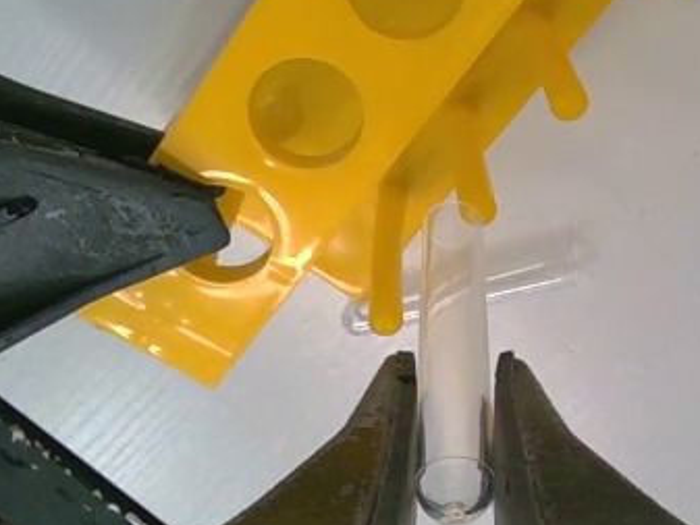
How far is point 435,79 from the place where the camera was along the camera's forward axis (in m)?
0.171

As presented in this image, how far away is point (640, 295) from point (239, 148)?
152 mm

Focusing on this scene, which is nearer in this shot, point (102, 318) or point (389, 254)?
point (102, 318)

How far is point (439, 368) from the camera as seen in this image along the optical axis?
0.144 m

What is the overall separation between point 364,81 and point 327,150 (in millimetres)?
18

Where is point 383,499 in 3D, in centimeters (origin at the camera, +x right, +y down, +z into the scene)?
(0.3, 2.3, 8.8)

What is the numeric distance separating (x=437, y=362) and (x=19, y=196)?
84mm

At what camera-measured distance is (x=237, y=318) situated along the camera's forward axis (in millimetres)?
205

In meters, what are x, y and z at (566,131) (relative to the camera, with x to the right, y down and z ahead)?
(0.065, -0.039, 0.263)

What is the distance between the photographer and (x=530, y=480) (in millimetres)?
90

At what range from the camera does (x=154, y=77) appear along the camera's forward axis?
28.5 centimetres

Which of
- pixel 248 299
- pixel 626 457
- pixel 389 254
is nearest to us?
pixel 248 299

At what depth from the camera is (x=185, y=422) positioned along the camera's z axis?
1.076 ft

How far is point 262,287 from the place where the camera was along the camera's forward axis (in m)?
0.198

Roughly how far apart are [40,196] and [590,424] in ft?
0.640

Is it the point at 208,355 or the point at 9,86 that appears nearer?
the point at 9,86

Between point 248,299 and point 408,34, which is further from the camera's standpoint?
point 248,299

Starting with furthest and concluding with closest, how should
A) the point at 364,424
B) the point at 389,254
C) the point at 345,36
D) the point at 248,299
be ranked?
the point at 389,254
the point at 248,299
the point at 345,36
the point at 364,424

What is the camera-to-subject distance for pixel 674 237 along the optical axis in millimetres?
266

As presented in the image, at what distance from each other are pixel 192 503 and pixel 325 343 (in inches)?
3.41

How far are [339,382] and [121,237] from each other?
142mm

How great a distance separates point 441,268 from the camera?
16.7 centimetres

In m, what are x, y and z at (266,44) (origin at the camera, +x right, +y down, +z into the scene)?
(-0.015, -0.040, 0.169)
